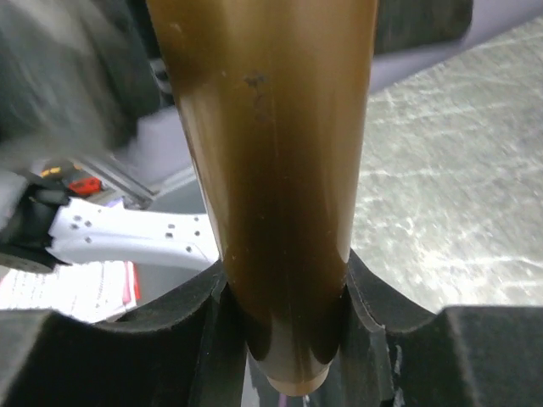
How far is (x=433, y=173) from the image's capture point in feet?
1.583

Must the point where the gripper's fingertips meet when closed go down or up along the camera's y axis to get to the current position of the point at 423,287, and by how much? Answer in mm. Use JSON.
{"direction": "down", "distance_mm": 82}

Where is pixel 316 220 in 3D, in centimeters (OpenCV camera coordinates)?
(0.9, 0.3, 7.3)

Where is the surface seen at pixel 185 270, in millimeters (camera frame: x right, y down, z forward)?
(-134, 106, 597)

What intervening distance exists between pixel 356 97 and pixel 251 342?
0.263 ft

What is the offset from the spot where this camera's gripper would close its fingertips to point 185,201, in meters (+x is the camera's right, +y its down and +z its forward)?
(-0.163, -0.022, 0.536)

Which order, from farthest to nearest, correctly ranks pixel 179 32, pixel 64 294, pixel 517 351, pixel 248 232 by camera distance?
pixel 64 294
pixel 248 232
pixel 179 32
pixel 517 351

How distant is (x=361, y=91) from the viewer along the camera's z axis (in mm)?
63

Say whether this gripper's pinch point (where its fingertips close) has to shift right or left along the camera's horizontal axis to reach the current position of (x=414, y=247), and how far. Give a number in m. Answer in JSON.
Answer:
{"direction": "right", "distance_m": 0.170}

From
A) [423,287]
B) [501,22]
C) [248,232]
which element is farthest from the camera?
[501,22]

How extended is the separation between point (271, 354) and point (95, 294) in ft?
2.067

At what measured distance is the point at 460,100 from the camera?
51.9 centimetres

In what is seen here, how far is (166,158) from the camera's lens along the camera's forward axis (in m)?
0.706

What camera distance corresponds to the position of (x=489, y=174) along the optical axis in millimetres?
446

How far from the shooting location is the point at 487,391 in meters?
0.028

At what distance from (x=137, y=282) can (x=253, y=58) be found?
0.634 meters

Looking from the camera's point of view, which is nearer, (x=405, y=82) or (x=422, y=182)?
(x=422, y=182)

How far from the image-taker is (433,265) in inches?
16.74

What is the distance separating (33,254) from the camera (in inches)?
15.91

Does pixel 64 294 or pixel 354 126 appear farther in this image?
pixel 64 294

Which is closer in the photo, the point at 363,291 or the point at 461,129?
the point at 363,291

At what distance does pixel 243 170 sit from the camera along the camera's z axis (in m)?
0.067

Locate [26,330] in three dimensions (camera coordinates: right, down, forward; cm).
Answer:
(-2.2, 1.2, 3.6)

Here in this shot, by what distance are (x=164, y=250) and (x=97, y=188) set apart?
51.5 cm

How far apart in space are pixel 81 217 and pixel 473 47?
1.980 ft

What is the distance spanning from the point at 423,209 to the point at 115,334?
47.3 cm

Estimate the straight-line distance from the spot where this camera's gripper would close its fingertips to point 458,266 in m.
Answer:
0.340
